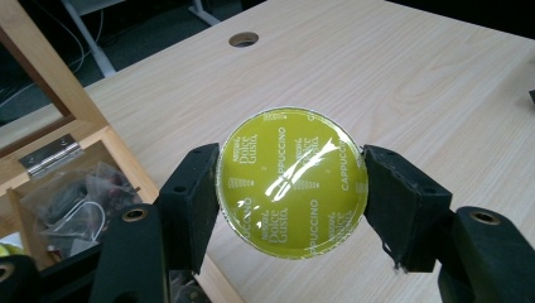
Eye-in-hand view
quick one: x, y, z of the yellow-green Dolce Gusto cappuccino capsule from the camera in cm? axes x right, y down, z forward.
(0.8, 0.8, 8.5)
